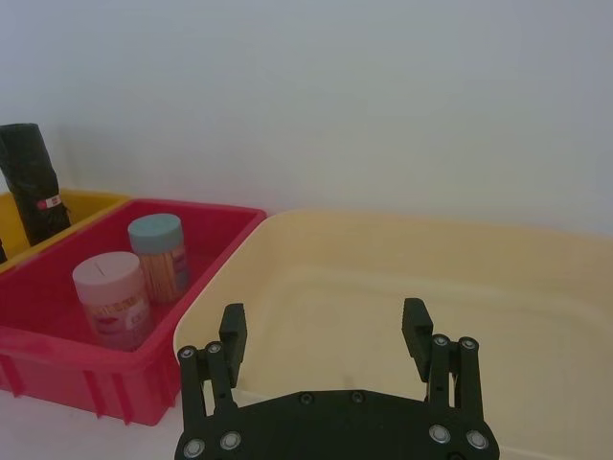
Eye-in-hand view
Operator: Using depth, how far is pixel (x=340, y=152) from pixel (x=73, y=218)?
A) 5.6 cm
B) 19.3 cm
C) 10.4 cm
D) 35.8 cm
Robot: D
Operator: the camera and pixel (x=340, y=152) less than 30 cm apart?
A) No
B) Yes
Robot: A
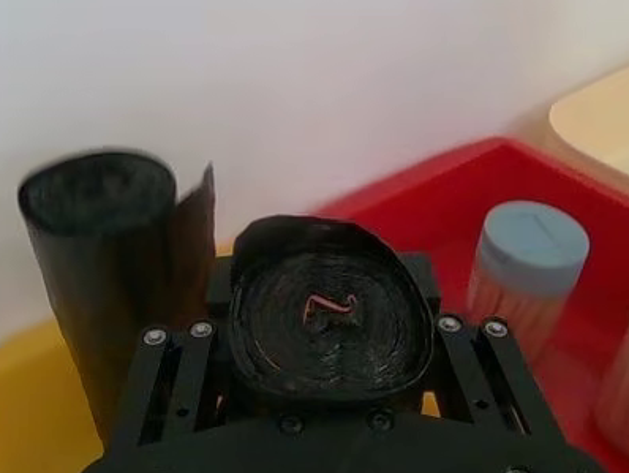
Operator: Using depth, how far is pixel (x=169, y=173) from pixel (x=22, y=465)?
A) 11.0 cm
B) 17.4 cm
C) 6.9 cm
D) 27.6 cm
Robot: B
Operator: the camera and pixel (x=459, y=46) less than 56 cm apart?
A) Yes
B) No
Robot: A
